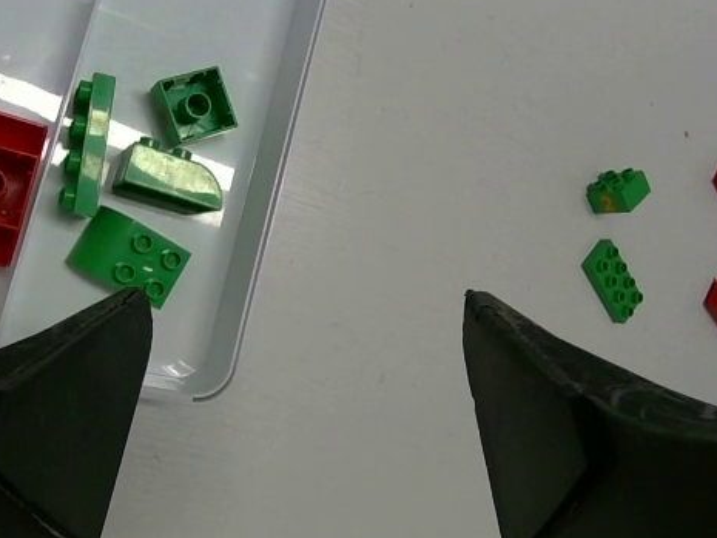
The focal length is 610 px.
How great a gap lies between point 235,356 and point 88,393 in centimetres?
19.0

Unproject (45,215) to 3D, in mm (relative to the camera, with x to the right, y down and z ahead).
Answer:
(-148, -25, 276)

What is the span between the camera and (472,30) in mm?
414

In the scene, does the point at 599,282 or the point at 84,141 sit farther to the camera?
the point at 599,282

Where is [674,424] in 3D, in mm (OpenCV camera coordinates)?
(36, 18, 71)

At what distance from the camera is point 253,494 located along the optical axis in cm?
34.3

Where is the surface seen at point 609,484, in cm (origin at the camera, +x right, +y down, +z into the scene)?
(3.0, 2.6, 7.5)

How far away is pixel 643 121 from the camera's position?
0.517 metres

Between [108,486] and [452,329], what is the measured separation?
0.313m

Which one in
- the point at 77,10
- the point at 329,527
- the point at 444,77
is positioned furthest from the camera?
the point at 444,77

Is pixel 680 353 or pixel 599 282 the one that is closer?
pixel 599 282

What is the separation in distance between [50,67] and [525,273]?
33.4 centimetres

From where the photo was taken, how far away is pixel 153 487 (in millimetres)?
313

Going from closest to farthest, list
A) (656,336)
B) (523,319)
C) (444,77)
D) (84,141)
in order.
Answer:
(523,319) → (84,141) → (444,77) → (656,336)

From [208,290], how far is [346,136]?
0.125 m

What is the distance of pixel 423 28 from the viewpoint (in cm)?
39.2

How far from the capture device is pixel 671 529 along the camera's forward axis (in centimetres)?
6.4

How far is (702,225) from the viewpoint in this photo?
568mm

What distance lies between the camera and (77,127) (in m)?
0.257

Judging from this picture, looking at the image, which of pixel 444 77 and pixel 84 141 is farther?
pixel 444 77

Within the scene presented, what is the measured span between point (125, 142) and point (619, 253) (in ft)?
1.237

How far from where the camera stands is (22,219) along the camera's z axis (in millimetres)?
236

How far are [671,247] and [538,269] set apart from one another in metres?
0.167
